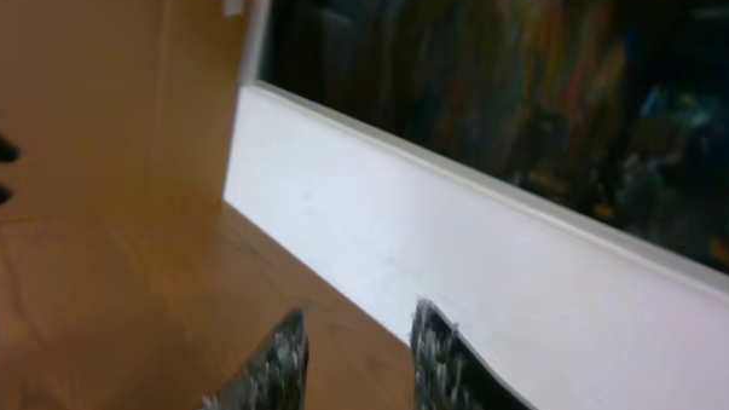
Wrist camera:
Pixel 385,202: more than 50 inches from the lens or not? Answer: no
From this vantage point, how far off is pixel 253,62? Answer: 107.7 centimetres
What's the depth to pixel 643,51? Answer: 62.9 centimetres
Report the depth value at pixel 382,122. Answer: 92.8 centimetres
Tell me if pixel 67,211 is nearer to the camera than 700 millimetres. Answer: no
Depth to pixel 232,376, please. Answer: 61.4 centimetres
